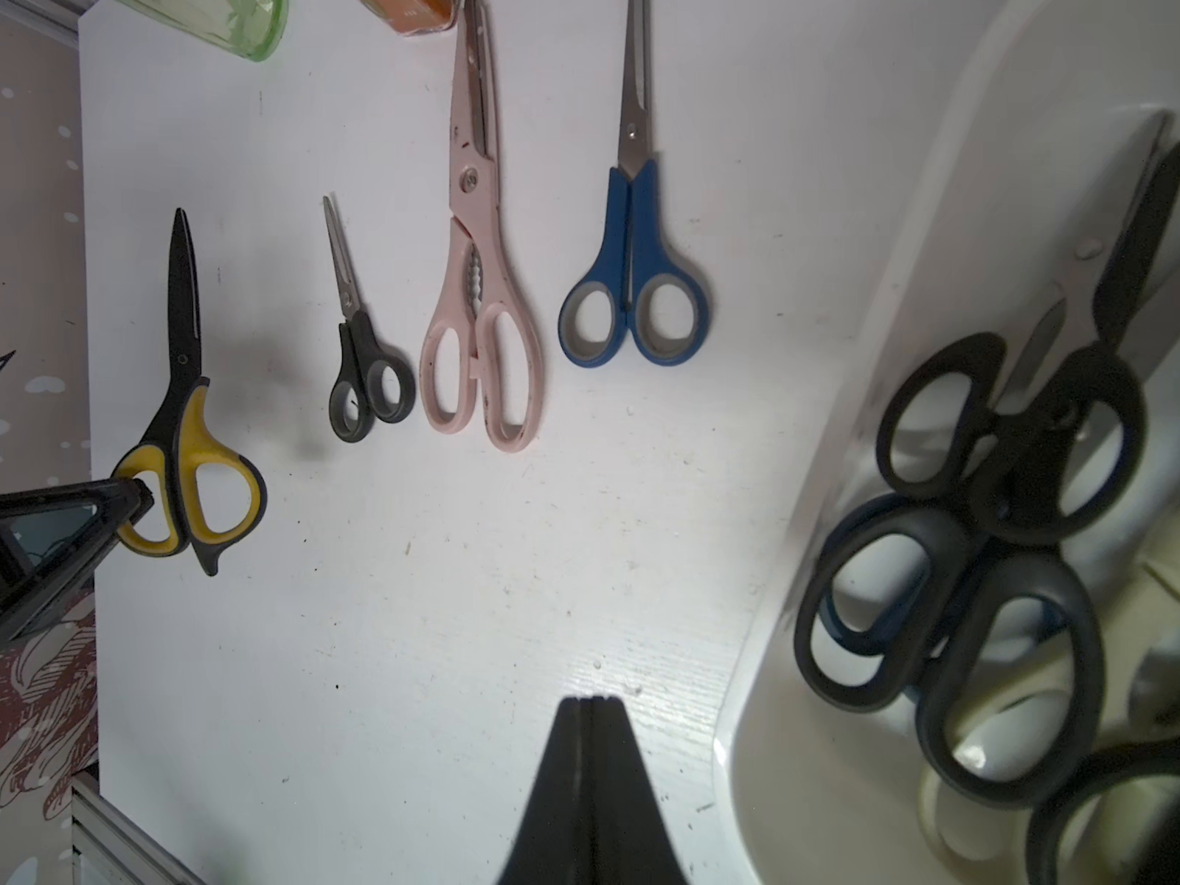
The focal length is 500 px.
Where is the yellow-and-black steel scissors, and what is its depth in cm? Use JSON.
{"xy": [178, 447], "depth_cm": 24.5}
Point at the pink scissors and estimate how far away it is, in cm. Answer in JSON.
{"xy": [477, 293], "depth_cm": 24.8}
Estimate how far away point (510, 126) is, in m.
0.239
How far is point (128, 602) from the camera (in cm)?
44.1
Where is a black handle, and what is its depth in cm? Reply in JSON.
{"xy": [1023, 576], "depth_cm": 13.4}
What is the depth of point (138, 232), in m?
0.416
